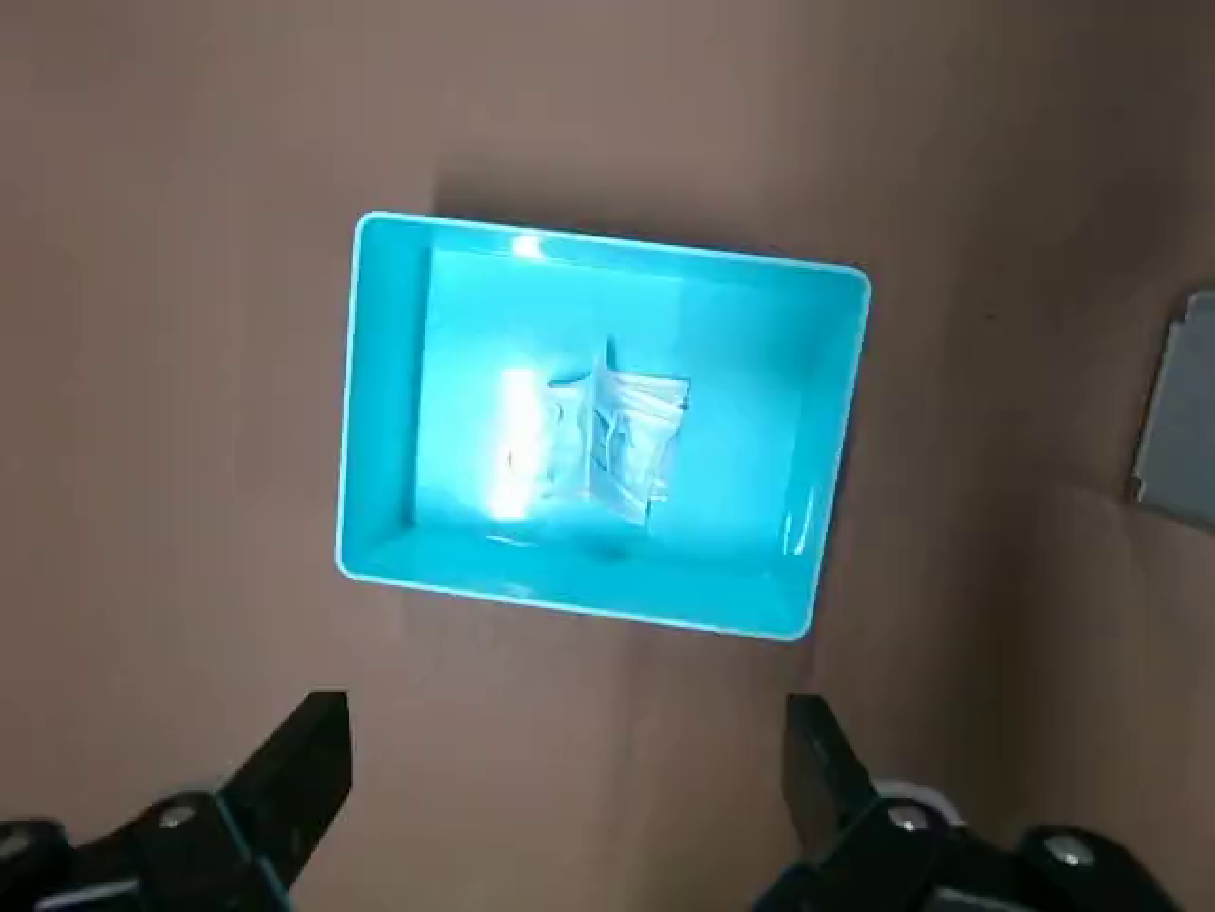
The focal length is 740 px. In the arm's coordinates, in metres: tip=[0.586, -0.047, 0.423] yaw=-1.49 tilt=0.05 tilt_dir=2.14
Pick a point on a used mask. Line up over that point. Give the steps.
Used mask: pixel (616, 439)
Going straight down, the gripper lands at: (634, 450)
Error right in the picture ~ -0.013 m
Error up in the picture ~ 0.008 m
Picture right, in the arm's axes = (cos(yaw), sin(yaw)) = (cos(-1.49), sin(-1.49)) = (0.081, -0.997)
Picture up, in the arm's axes = (-sin(yaw), cos(yaw)) = (0.997, 0.081)
Move = error right * picture right + error up * picture up = -0.013 * (0.081, -0.997) + 0.008 * (0.997, 0.081) = (0.007, 0.014) m
New position = tip + move = (0.586, -0.047) + (0.007, 0.014) = (0.593, -0.033) m
Distance to move = sqrt(0.007**2 + 0.014**2) = 0.016 m
Lined up before moving (within 0.02 m)? 0.016 < 0.02, so yes
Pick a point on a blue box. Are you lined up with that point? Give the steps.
Blue box: pixel (819, 456)
Going straight down, the gripper lands at: (634, 450)
Error right in the picture ~ 0.128 m
Error up in the picture ~ 0.005 m
Picture right, in the arm's axes = (cos(yaw), sin(yaw)) = (cos(-1.49), sin(-1.49)) = (0.081, -0.997)
Picture up, in the arm's axes = (-sin(yaw), cos(yaw)) = (0.997, 0.081)
Move = error right * picture right + error up * picture up = 0.128 * (0.081, -0.997) + 0.005 * (0.997, 0.081) = (0.015, -0.127) m
New position = tip + move = (0.586, -0.047) + (0.015, -0.127) = (0.601, -0.174) m
Distance to move = sqrt(0.015**2 + (-0.127)**2) = 0.128 m
Lined up (within 0.02 m)? 0.128 >= 0.02, so no
